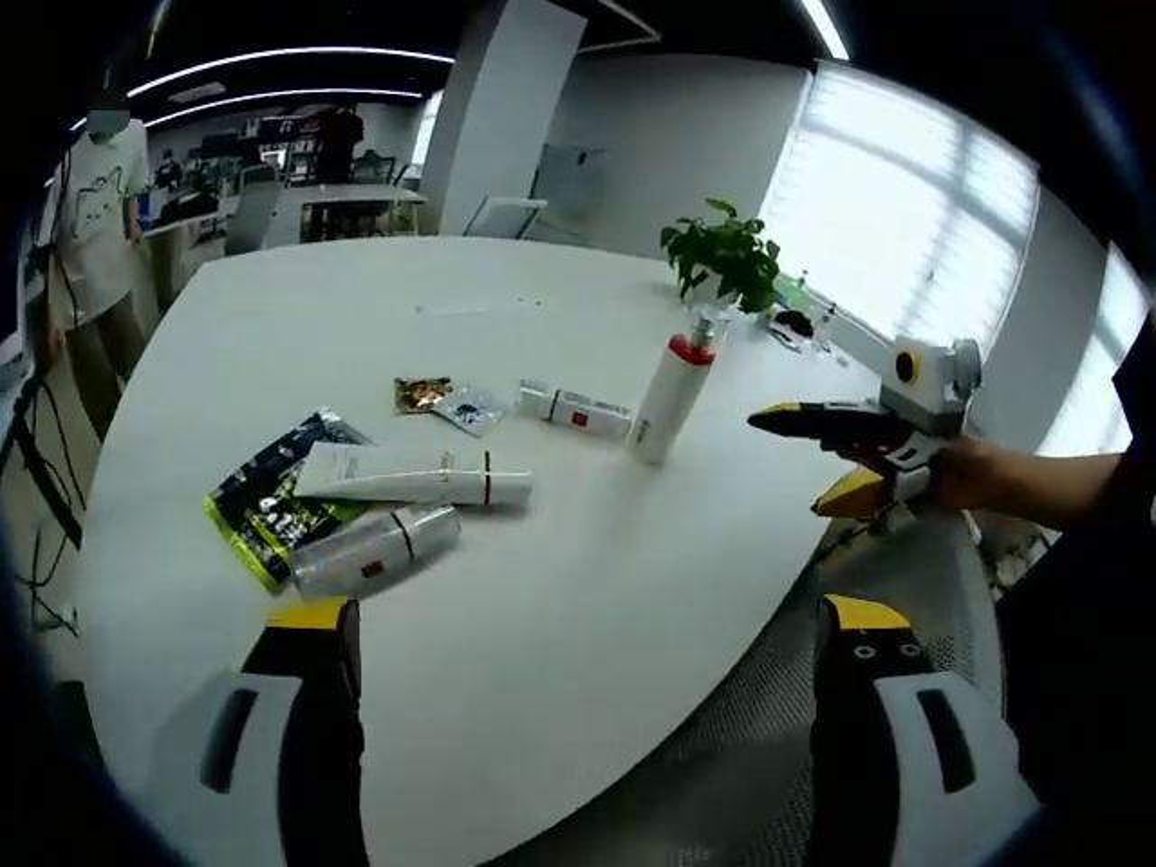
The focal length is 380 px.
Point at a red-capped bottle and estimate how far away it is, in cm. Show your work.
Pixel: (689, 356)
Edges: (654, 377), (696, 398)
Size in the image = sqrt((696 - 654)**2 + (398 - 377)**2) = 47 px
True size ~ 4.4 cm
Depth = focal length * true size / size in the image = 380 * 4.4 / 47 = 35.6 cm
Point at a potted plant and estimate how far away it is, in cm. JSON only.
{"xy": [725, 251], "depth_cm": 89.3}
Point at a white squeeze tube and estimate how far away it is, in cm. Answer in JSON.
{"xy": [338, 470], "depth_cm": 24.8}
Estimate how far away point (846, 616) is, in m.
0.081
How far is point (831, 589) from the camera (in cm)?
28.5
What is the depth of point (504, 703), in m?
0.176
